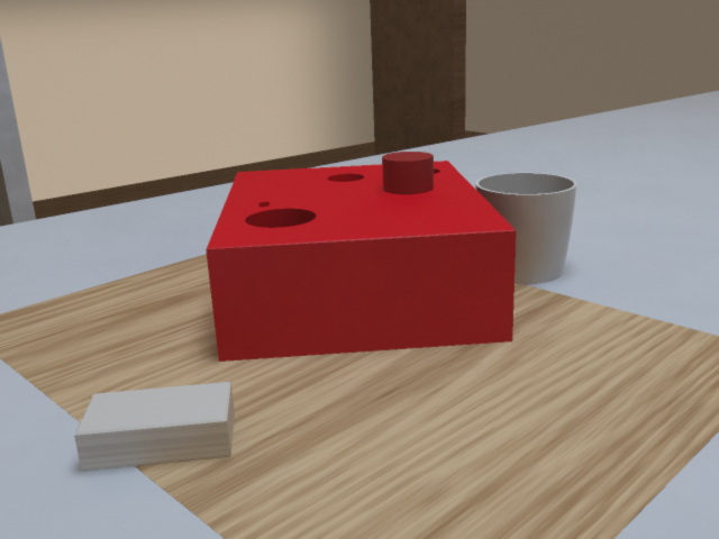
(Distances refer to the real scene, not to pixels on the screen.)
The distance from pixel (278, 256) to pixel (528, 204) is 16 centimeters.
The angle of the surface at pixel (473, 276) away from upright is 0°.
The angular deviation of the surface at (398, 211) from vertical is 90°.
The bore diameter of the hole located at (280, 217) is 4 centimeters.
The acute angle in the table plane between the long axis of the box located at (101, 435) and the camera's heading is 84°.
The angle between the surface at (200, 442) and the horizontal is 90°.
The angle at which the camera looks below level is 20°.
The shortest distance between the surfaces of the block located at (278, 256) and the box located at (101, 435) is 5 centimeters.
